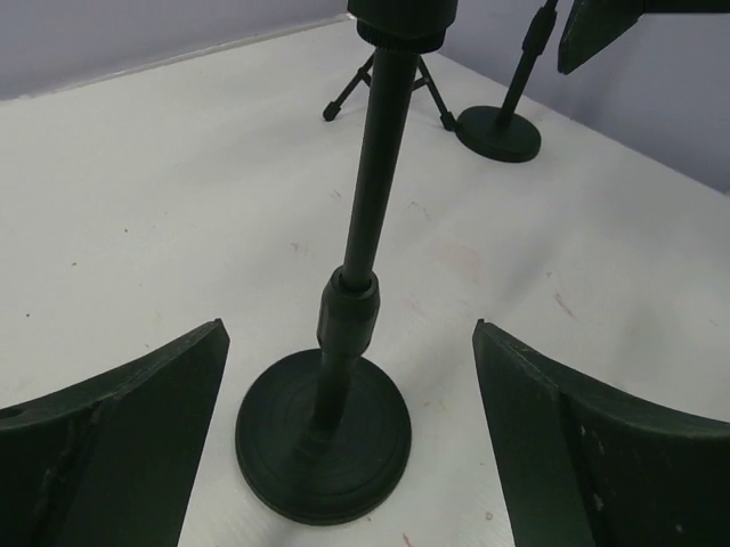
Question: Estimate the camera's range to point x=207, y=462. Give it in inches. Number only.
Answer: 10.3

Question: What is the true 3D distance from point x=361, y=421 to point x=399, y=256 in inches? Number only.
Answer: 6.5

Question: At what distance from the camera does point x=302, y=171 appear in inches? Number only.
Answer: 18.0

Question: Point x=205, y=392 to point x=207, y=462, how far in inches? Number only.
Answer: 6.1

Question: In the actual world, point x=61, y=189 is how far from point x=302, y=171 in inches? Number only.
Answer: 8.6

